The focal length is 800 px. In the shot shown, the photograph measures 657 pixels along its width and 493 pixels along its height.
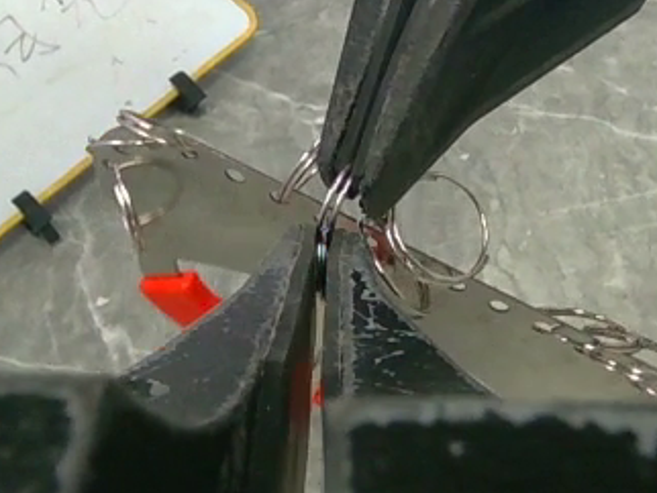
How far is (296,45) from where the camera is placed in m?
0.654

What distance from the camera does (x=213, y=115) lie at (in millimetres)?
628

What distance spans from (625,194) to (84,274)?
353 millimetres

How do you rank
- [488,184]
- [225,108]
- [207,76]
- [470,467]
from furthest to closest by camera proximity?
[207,76] → [225,108] → [488,184] → [470,467]

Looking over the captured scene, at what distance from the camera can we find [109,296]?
1.740 ft

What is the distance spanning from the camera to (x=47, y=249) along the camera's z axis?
587 millimetres

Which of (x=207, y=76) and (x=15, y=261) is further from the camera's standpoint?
(x=207, y=76)

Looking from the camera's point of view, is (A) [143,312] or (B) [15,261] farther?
(B) [15,261]

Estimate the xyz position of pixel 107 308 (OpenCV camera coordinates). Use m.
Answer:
(-0.141, 0.039, 0.524)

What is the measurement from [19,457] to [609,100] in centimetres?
50.1

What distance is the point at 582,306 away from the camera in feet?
1.320

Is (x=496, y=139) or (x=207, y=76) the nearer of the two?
(x=496, y=139)

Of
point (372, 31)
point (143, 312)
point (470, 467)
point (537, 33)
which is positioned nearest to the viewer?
point (470, 467)

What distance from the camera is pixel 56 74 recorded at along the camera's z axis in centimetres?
61.5

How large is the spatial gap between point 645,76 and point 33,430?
0.515 meters

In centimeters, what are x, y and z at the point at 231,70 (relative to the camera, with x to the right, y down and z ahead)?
(-8.1, -14.8, 66.3)

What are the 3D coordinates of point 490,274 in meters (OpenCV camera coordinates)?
(0.088, 0.014, 0.435)

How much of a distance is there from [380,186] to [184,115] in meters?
0.523

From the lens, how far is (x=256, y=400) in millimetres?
76

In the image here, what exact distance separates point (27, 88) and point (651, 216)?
0.458m

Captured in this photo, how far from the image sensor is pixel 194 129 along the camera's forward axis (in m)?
0.624

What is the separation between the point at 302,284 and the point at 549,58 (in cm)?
7.8

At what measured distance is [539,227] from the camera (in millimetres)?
443
